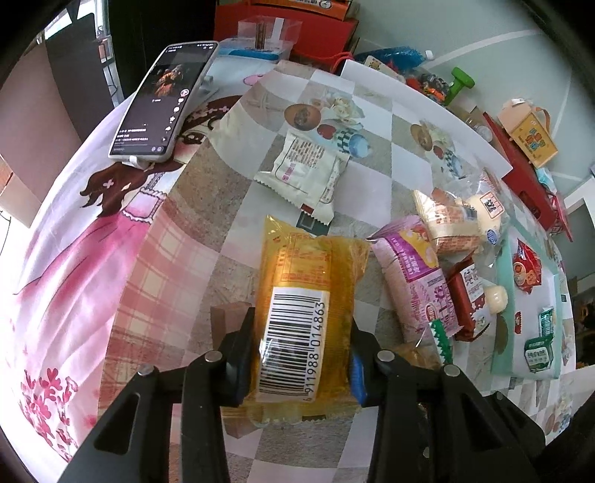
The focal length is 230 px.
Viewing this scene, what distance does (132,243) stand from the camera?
13.9 centimetres

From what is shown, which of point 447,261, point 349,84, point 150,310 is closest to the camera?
point 150,310

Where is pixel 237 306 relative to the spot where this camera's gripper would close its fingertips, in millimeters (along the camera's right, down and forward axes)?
(-37, -2, 10)

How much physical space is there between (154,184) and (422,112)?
1.352ft

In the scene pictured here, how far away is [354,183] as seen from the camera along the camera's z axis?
0.198 meters

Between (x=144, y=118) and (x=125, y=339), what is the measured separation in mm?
196

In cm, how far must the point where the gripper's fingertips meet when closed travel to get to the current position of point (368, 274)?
7.1

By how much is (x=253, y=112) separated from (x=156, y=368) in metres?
0.219

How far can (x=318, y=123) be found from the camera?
8.61 inches

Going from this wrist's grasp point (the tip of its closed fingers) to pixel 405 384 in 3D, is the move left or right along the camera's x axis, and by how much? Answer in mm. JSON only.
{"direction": "right", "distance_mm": 35}

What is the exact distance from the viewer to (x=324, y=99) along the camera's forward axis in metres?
0.235

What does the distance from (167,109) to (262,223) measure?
14.9 centimetres

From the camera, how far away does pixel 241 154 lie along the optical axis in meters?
0.171

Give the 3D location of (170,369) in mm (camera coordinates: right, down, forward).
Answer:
(-74, 66, 107)

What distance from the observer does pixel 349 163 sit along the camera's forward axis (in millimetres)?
206

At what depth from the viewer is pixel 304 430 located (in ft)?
0.398

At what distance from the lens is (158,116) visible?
0.155 m

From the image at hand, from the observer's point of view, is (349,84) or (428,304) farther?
(349,84)

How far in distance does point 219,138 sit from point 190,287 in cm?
11.2

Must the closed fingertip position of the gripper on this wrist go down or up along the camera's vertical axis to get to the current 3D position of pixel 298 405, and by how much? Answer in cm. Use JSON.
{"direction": "down", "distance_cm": 3.4}

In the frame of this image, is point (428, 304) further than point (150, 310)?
Yes

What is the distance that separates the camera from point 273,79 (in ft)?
0.740

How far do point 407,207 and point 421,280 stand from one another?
96 millimetres

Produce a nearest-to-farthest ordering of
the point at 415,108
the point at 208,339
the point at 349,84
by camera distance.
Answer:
the point at 208,339
the point at 349,84
the point at 415,108

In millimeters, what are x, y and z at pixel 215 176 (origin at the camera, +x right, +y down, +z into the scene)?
(-58, -57, 150)

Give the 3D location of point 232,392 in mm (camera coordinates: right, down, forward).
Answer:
(-21, 45, 63)

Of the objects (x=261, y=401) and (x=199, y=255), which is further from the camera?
(x=199, y=255)
